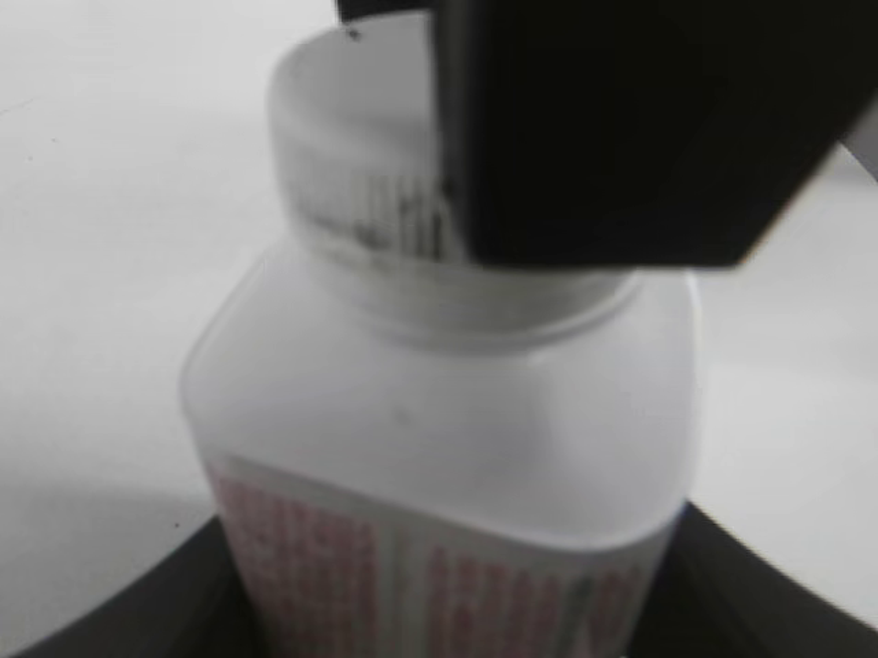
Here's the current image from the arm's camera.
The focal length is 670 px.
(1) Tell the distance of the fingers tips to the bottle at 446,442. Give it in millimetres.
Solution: The gap from the gripper tips to the bottle at 446,442 is around 34 millimetres.
